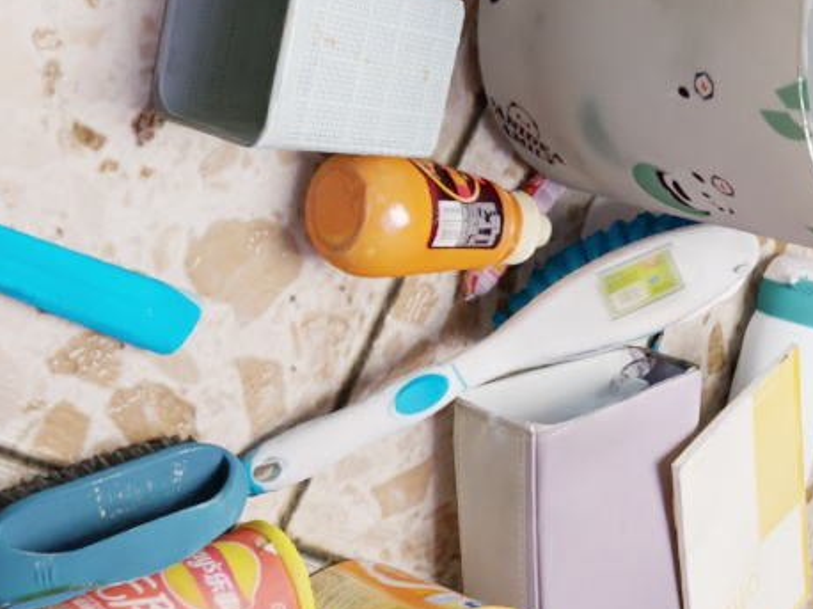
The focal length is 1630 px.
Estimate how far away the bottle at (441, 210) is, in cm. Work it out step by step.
Edge pixels: (303, 219), (548, 219)
Physical size across the view ≈ 12.8 cm
Size in pixels = 548 − 303 = 245 px
Distance from the camera = focal length × physical size ÷ size in pixels = 1630 × 12.8 ÷ 245 = 85.2 cm
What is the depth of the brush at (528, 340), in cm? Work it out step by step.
Edge pixels: (243, 461), (760, 239)
Physical size across the view ≈ 30.6 cm
Size in pixels = √((760 − 243)² + (461 − 239)²) = 563 px
Distance from the camera = focal length × physical size ÷ size in pixels = 1630 × 30.6 ÷ 563 = 88.6 cm
